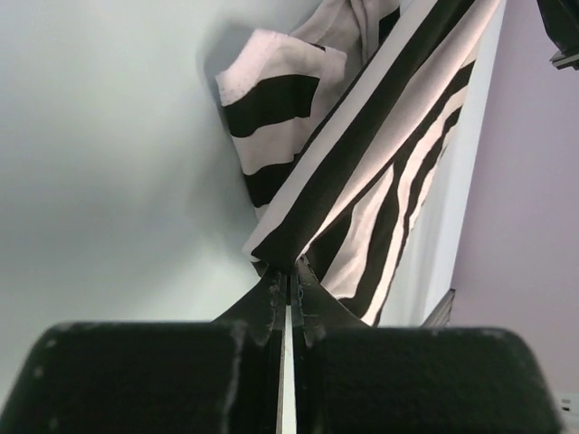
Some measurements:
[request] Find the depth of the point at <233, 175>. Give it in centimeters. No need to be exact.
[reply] 16 cm from the camera.
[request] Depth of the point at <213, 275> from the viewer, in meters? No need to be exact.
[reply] 0.16 m.
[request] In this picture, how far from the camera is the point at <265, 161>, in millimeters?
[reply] 166 mm from the camera.
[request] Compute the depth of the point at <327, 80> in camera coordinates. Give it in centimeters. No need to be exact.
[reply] It's 18 cm away.
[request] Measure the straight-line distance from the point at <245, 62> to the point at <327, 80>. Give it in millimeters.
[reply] Looks like 55 mm.
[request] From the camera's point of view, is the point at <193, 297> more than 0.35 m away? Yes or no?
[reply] No.
